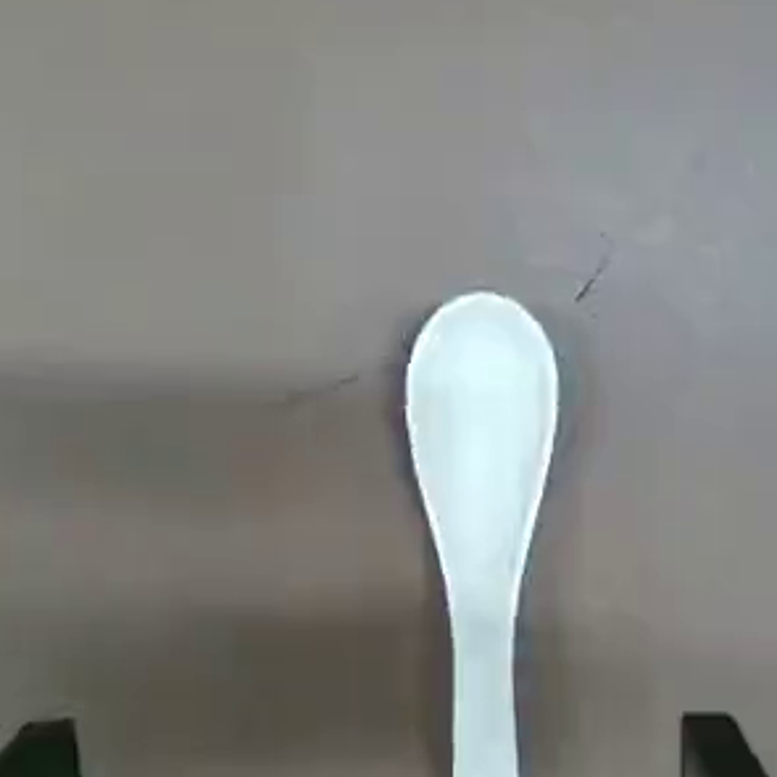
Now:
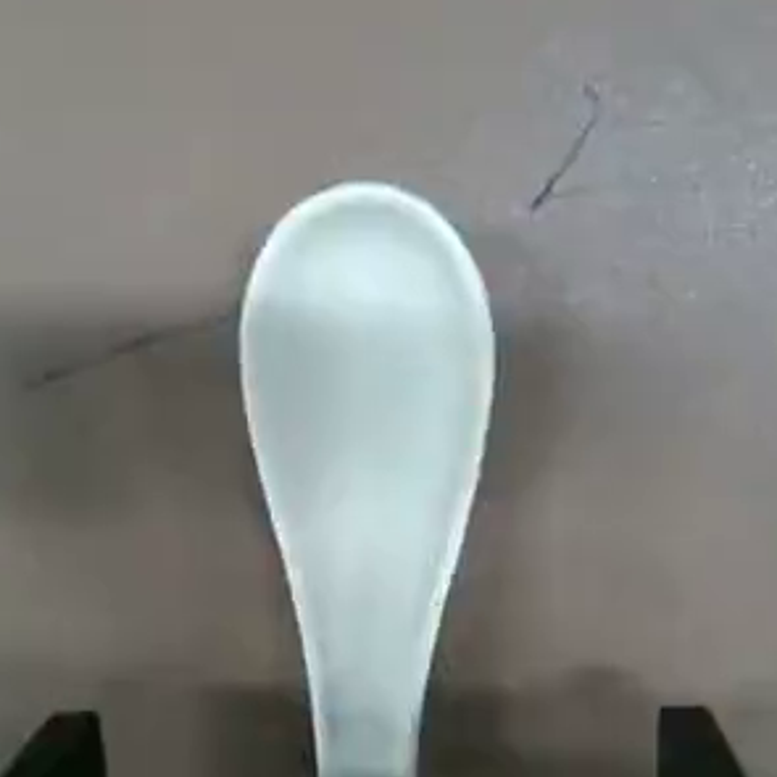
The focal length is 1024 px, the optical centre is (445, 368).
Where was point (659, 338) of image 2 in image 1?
[664, 383]
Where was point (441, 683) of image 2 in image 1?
[523, 618]
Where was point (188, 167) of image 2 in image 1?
[349, 276]
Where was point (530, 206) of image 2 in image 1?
[575, 299]
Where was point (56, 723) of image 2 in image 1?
on the gripper
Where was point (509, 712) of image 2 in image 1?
[570, 637]
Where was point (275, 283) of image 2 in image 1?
[420, 355]
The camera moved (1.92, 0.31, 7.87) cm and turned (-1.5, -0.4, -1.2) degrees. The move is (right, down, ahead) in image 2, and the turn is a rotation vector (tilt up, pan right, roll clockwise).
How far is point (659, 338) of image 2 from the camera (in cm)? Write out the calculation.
Match in image 1: (664, 383)
Lens distortion: small
Corrected for the turn = (664, 383) rotated by (1.5, 0.4, 1.2) degrees = (671, 361)
Parallax in y = 361 - 338 = 23 px
Pixels from centre = 361 - 368 = -7 px
Depth = (focal length * move down - pixels from centre * move ahead) / parallax = (1024 * 0.31 - (-7) * 7.87) / 23 = (317.44 - (-55.09)) / 23 = 372.53 / 23 = 16.2 cm
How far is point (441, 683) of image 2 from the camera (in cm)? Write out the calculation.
Match in image 1: (523, 618)
Lens distortion: small
Corrected for the turn = (523, 618) rotated by (1.5, 0.4, 1.2) degrees = (525, 592)
Parallax in y = 592 - 683 = -91 px
Pixels from centre = 592 - 368 = 224 px
Depth = (focal length * move down - pixels from centre * move ahead) / parallax = (1024 * 0.31 - 224 * 7.87) / (-91) = (317.44 - 1762.88) / (-91) = -1445.44 / (-91) = 15.9 cm
